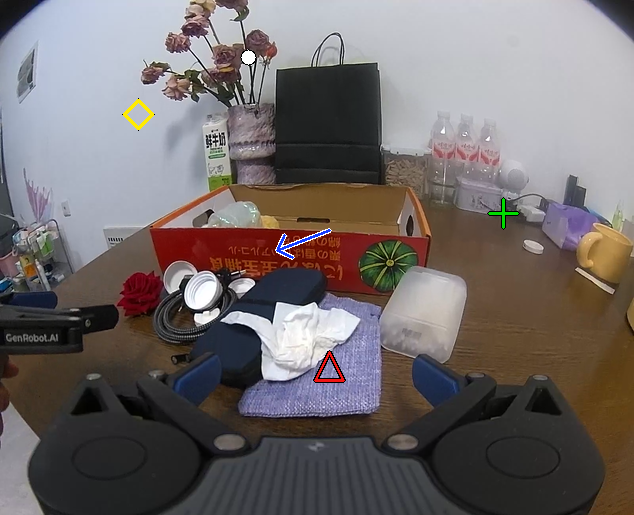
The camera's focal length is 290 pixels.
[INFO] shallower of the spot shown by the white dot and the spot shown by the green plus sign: the spot shown by the white dot
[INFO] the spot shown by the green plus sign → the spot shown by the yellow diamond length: 1211 mm
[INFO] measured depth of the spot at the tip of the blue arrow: 300 mm
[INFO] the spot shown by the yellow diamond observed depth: 800 mm
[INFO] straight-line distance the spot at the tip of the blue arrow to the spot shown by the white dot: 539 mm
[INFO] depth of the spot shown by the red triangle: 186 mm
